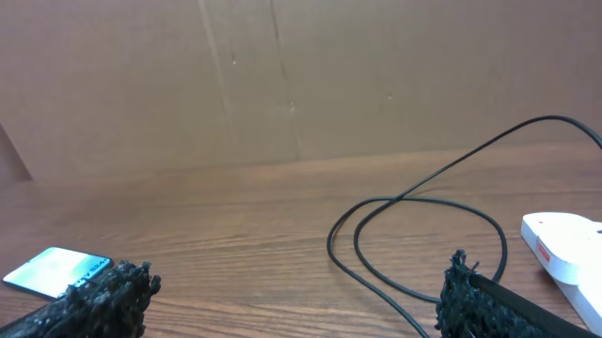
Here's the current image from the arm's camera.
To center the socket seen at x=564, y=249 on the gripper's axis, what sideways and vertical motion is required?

22.7cm right and 10.0cm down.

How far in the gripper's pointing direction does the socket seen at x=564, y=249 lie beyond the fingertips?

Roughly 13.7cm.

